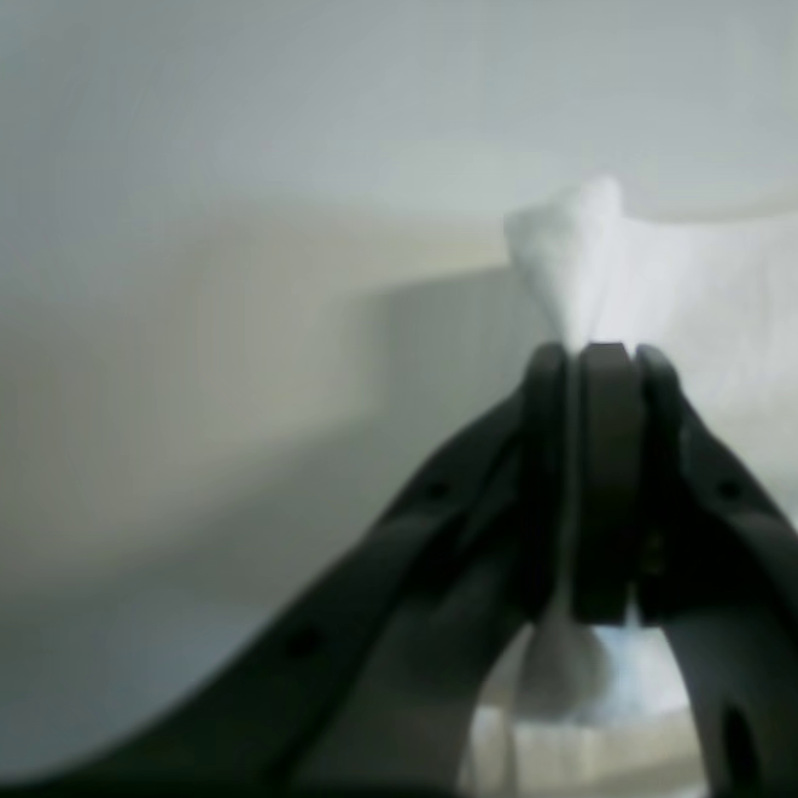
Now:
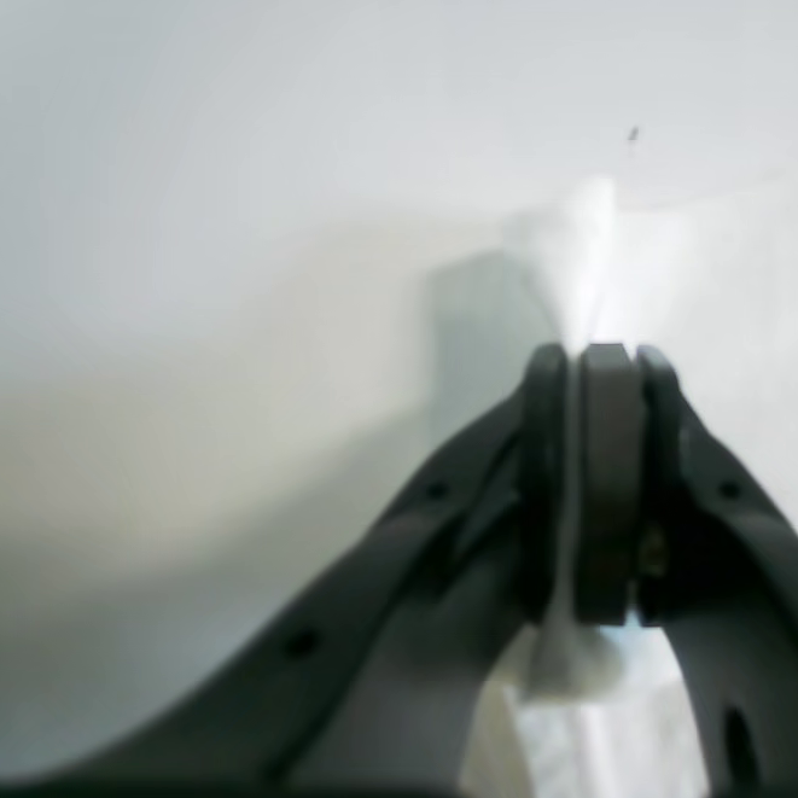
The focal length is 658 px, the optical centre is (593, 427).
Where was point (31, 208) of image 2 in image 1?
[45, 518]
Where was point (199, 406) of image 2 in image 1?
hidden
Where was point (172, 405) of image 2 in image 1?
hidden
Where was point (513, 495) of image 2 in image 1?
on the gripper
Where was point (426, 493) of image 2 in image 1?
on the gripper
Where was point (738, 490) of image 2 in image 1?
on the gripper
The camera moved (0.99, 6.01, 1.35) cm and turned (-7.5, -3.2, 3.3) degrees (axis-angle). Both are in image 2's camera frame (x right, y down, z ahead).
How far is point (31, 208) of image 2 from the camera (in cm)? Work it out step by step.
Same point in image 1: (45, 518)
Lens distortion: too large to triangulate
Estimated depth ≈ 15.3 cm
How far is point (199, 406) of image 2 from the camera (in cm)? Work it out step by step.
Same point in image 1: hidden, so can't triangulate
Estimated depth ≈ 14.9 cm
